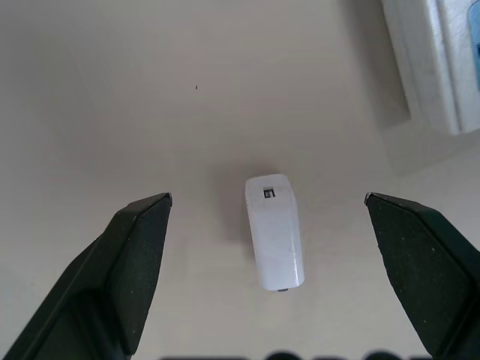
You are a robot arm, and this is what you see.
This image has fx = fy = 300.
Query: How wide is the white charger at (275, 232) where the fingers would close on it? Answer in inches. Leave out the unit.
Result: 0.9
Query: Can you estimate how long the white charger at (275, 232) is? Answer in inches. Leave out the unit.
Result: 2.2
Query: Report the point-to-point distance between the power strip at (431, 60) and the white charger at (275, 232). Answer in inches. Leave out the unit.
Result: 3.7
